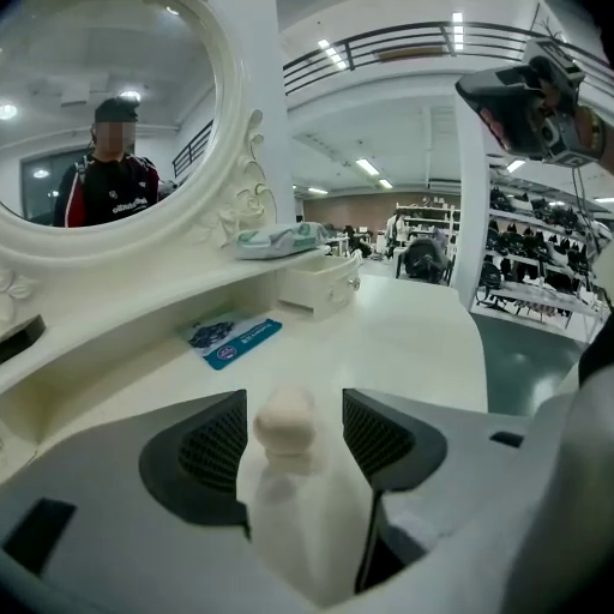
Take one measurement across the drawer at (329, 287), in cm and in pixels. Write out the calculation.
Real size ~ 13.1 cm
Endpoints: (280, 285), (357, 289)
Size in the image = sqrt((357 - 280)**2 + (289 - 285)**2) = 77 px
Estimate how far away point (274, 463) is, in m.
0.099
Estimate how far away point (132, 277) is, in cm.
20.1
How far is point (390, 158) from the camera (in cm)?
314.4
